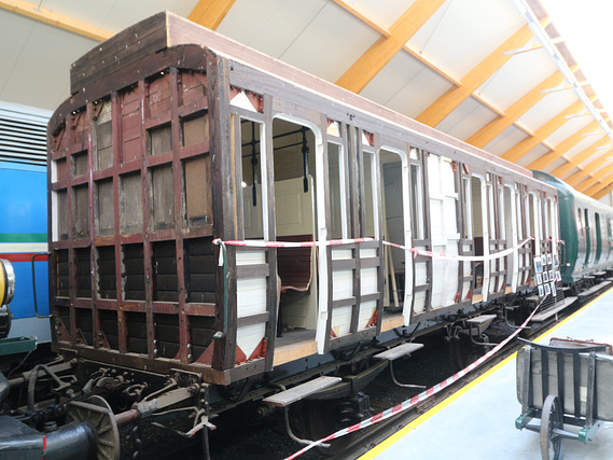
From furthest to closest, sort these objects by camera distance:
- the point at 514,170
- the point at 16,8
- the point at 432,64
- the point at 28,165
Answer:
1. the point at 432,64
2. the point at 514,170
3. the point at 16,8
4. the point at 28,165

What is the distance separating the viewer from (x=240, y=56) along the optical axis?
3565mm

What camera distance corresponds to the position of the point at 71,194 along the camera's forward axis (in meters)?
4.29

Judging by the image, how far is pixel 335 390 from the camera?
4119mm

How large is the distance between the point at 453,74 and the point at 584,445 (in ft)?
40.9

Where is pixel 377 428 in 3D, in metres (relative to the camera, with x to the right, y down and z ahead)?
(0.63, 1.76, 4.37)

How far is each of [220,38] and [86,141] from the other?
149 cm

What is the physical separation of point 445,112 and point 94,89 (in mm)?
12363

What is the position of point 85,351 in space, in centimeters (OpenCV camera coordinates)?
(-183, 101, 411)

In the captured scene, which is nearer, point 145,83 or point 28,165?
point 145,83

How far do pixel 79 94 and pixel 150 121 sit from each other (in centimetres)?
113

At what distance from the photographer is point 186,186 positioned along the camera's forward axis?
3377mm

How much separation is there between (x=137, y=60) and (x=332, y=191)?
3.09m

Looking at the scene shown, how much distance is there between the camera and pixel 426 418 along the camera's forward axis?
3.96 metres

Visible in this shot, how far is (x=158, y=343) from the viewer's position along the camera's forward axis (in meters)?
3.55

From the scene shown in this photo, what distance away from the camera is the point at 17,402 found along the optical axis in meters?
4.10

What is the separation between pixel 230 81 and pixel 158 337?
1862 millimetres

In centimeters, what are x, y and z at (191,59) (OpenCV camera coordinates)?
(-76, -113, 328)

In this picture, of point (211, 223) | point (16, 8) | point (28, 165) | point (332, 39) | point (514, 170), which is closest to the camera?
point (211, 223)

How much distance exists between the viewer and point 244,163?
19.9 feet

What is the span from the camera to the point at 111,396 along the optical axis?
3985 millimetres

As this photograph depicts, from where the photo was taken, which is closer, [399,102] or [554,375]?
[554,375]

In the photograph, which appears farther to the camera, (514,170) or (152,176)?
(514,170)
